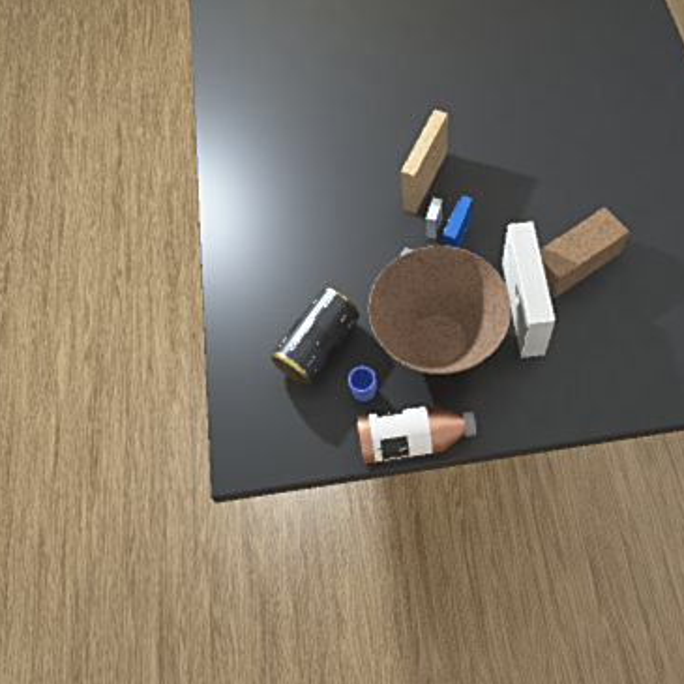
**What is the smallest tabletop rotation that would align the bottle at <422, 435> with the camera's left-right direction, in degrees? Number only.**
7

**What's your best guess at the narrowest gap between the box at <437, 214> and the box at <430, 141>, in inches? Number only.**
1.1

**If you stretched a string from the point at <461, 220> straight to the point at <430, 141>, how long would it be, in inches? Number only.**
4.9

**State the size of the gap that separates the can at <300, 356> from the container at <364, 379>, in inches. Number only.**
1.6

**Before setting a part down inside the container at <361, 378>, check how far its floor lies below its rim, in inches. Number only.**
1.4

